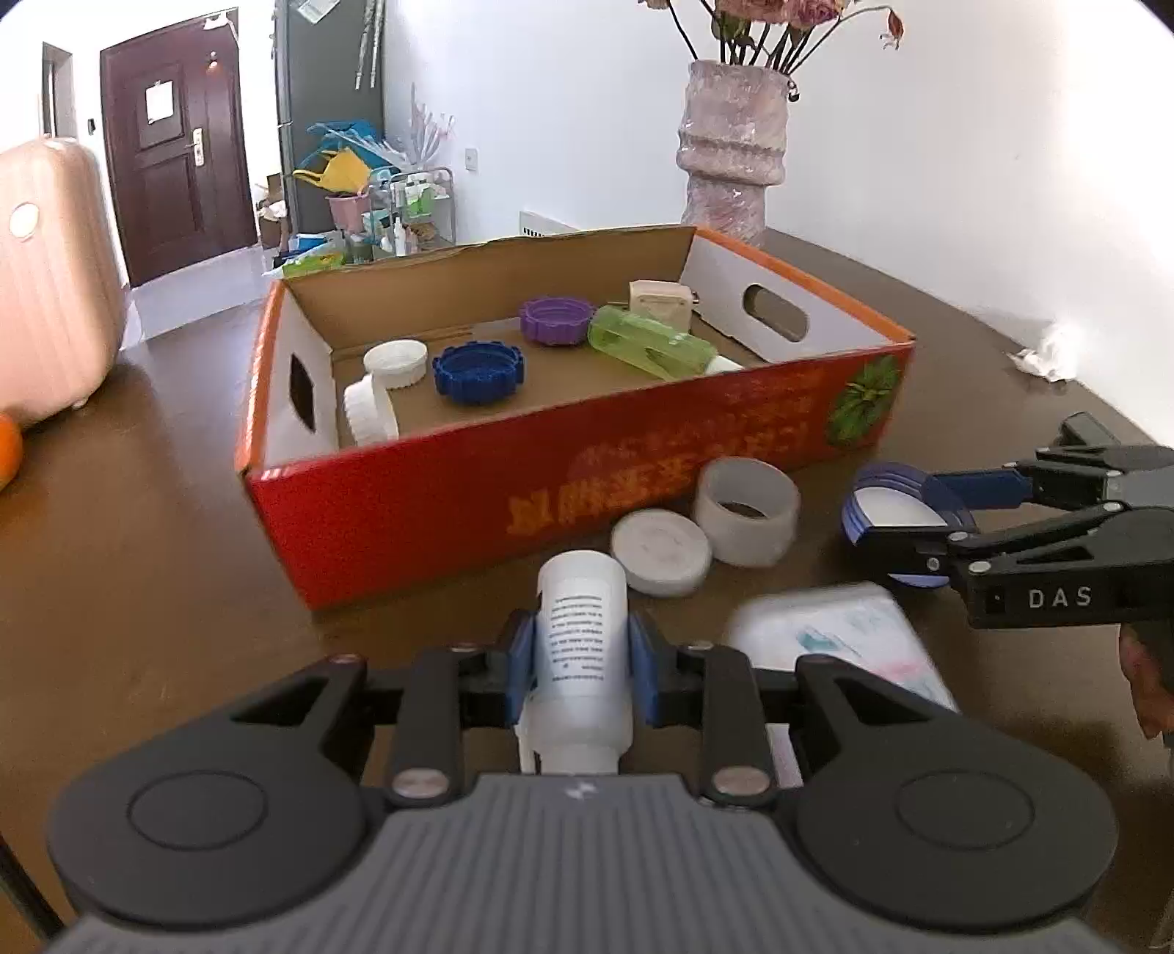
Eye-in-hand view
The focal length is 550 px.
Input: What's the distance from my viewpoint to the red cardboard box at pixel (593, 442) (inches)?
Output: 7.8
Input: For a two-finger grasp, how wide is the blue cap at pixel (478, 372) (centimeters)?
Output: 5.1
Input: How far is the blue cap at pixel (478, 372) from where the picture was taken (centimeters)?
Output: 30.2
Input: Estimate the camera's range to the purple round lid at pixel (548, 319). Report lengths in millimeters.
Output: 369
